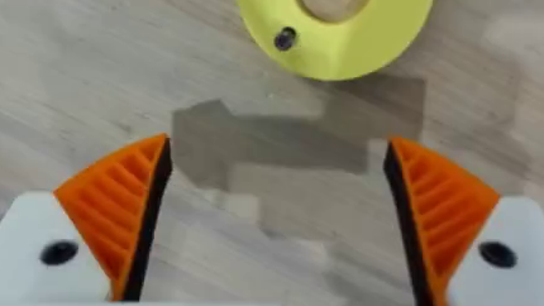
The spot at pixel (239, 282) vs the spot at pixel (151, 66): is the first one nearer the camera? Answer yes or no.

No

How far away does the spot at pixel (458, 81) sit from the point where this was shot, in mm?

229 millimeters, roughly.

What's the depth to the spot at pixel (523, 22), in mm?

I'd say 215 millimeters.

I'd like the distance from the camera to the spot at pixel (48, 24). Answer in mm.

Approximately 247 millimeters.

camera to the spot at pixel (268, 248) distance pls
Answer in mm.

That's 280 millimeters.

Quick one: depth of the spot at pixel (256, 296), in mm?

I'd say 293 millimeters.

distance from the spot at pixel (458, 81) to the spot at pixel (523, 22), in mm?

approx 39 millimeters

